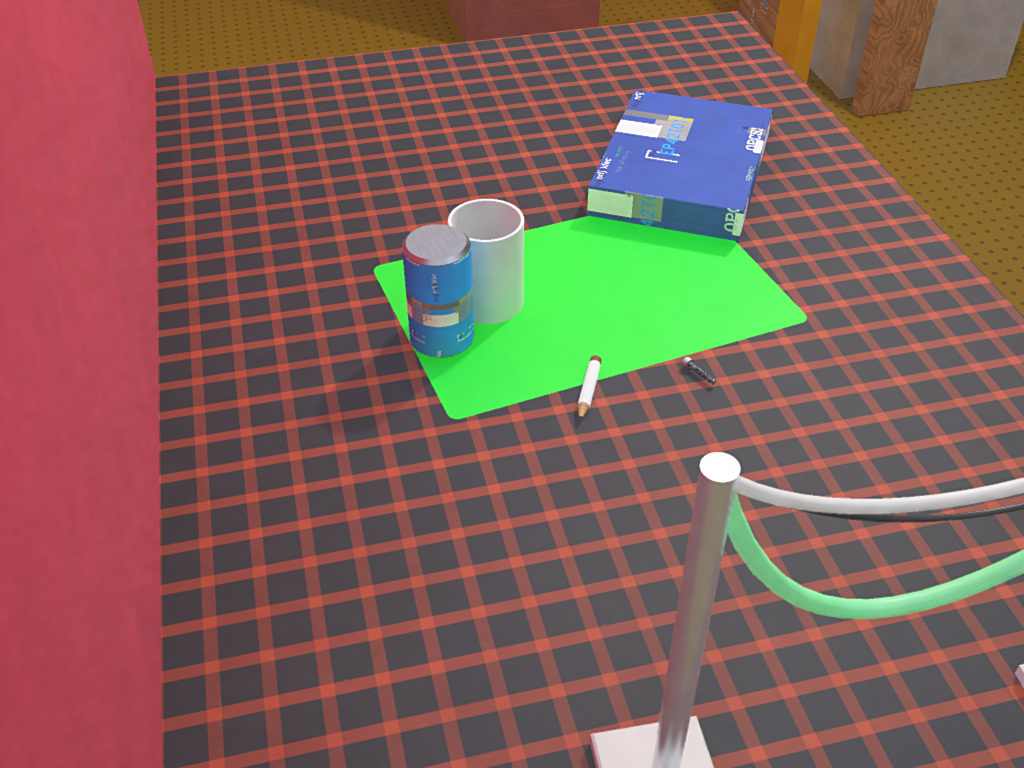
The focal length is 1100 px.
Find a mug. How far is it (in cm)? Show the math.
Pixel: (494, 257)
Edges: (480, 199), (511, 317)
Apparent span = sqrt((511 - 480)^2 + (317 - 199)^2) = 122 px
True span: about 12.6 cm
Distance from the camera = focal length * true span / apparent span = 1100 * 12.6 / 122 = 113.6 cm
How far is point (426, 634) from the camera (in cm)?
86.1
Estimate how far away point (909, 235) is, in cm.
125.8
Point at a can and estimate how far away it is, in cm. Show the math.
Pixel: (439, 290)
Edges: (434, 224), (443, 357)
Apparent span = sqrt((443 - 434)^2 + (357 - 224)^2) = 133 px
True span: about 13.2 cm
Distance from the camera = focal length * true span / apparent span = 1100 * 13.2 / 133 = 109.2 cm
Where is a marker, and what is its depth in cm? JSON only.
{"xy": [589, 385], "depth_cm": 105.6}
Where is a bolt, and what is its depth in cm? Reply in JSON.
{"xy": [689, 364], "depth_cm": 108.4}
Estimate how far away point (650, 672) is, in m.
0.835
